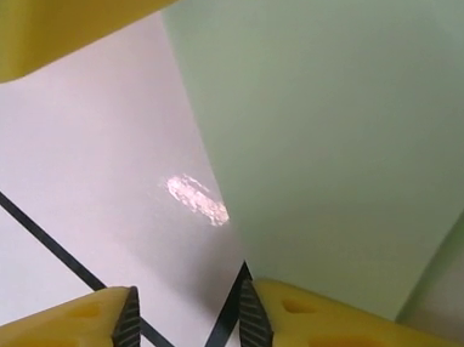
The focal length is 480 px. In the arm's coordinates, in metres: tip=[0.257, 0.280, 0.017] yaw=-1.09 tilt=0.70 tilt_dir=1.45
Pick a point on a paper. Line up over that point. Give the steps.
Paper: at (377, 79)
Spot straight below the gripper: (214, 294)
Gap right in the picture ≈ 0.032 m
Gap up in the picture ≈ 0.043 m
Picture right, in the arm's axes = (cos(yaw), sin(yaw)) = (cos(-1.09), sin(-1.09)) = (0.462, -0.887)
Picture up, in the arm's axes = (-sin(yaw), cos(yaw)) = (0.887, 0.462)
Move = gap right * picture right + gap up * picture up = 0.032 * (0.462, -0.887) + 0.043 * (0.887, 0.462) = (0.053, -0.009) m
New position = tip + move = (0.257, 0.280) + (0.053, -0.009) = (0.310, 0.271) m
Distance to move = sqrt(0.053^2 + (-0.009)^2) = 0.054 m
Already lined up (within 0.02 m)? 0.054 >= 0.02, so no
